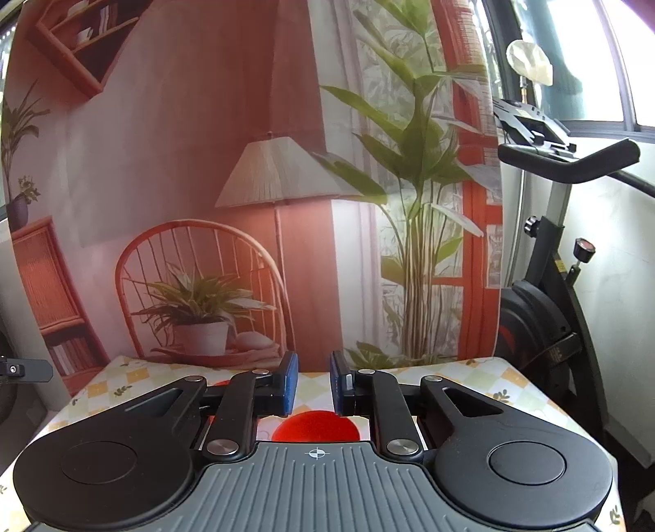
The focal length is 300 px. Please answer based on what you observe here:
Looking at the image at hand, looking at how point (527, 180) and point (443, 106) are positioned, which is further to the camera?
point (527, 180)

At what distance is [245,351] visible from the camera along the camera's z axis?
713 millimetres

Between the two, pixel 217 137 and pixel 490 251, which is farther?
pixel 490 251

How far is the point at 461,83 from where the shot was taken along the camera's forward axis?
0.490 m

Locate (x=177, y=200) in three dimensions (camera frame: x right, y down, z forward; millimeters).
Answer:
(-274, -172, 556)

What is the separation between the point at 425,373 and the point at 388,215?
32.1 centimetres

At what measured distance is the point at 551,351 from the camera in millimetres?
531

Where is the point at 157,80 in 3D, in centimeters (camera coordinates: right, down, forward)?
(-31.4, -41.5, 45.6)

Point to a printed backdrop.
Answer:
(245, 143)

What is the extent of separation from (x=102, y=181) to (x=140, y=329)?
374 millimetres

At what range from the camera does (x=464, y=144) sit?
538 mm

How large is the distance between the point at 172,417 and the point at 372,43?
0.671m

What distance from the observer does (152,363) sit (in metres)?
0.676

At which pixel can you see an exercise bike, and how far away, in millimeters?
[548, 294], 578 millimeters

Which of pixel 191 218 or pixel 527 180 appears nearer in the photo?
pixel 191 218

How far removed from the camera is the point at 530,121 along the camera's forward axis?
526 millimetres

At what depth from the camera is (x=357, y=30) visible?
0.450 meters

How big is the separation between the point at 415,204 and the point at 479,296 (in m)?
0.266

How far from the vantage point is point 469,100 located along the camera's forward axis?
50.2 centimetres
